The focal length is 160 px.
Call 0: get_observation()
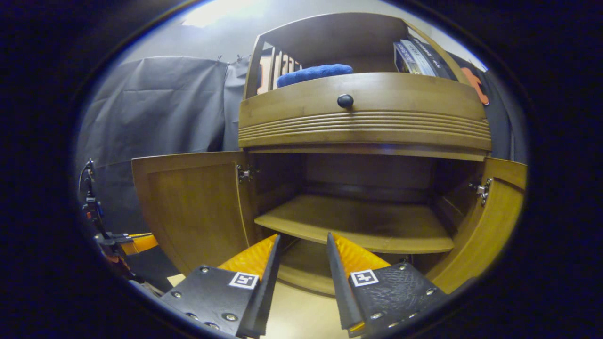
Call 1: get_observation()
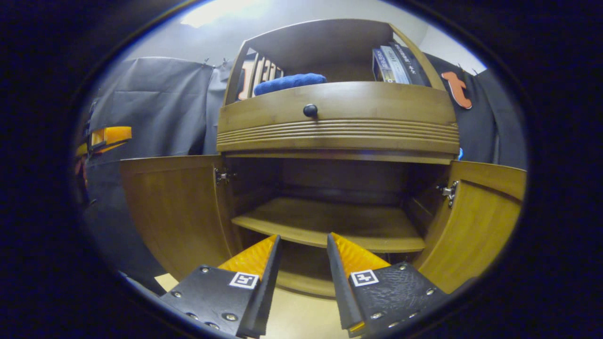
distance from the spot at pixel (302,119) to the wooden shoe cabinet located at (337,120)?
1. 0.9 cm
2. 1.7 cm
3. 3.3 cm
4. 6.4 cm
4. 6.4 cm

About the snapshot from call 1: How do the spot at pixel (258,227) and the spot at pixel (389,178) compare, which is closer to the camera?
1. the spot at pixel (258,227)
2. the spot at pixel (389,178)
1. the spot at pixel (258,227)

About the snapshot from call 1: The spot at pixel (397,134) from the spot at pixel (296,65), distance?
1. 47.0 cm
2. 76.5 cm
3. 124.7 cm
2. 76.5 cm

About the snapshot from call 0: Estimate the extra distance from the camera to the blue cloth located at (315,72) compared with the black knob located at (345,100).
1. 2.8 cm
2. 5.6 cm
2. 5.6 cm

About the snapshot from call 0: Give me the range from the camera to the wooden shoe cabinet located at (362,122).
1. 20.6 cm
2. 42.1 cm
1. 20.6 cm

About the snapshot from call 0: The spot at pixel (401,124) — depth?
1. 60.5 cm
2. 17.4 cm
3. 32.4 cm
2. 17.4 cm

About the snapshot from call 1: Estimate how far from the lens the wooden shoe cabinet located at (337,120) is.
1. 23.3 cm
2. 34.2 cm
1. 23.3 cm

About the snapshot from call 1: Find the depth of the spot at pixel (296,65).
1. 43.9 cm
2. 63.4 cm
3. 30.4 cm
2. 63.4 cm

